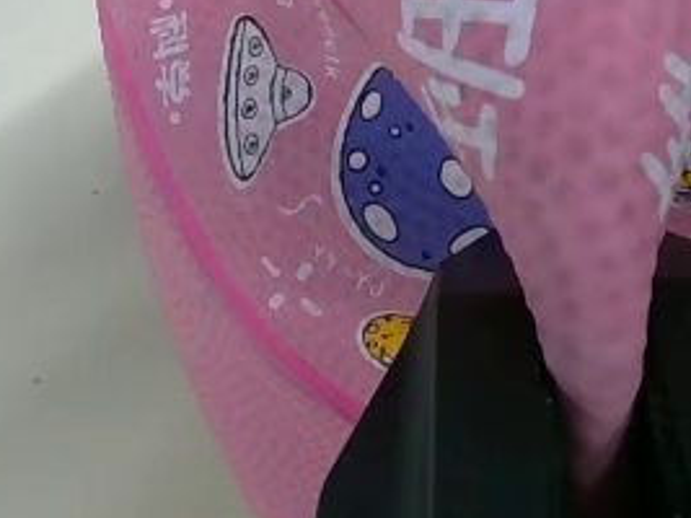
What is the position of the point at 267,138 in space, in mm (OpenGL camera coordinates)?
(-9, 14, -122)

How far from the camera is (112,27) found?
13.8 centimetres

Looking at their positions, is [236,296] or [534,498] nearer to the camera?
[534,498]

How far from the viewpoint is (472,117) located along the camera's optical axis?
0.068 m

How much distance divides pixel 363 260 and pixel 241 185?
2.0cm

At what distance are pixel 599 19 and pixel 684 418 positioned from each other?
0.084 feet

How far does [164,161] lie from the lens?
0.133m

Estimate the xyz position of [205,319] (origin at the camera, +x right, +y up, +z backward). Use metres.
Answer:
(-0.017, -0.007, -0.132)

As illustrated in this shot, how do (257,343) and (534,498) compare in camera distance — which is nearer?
(534,498)

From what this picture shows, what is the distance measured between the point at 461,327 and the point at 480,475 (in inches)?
0.45

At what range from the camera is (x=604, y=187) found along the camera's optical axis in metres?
0.062

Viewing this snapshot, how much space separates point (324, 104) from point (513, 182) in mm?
55

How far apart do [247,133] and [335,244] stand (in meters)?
0.018

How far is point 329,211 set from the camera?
11.7 cm

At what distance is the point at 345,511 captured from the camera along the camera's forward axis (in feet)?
0.213

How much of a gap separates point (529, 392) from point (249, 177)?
0.220ft

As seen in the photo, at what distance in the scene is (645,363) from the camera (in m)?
0.068

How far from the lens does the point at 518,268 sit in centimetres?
6.7

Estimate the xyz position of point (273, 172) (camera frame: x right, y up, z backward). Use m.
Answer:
(-0.008, 0.010, -0.122)

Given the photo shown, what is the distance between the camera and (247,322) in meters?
0.127
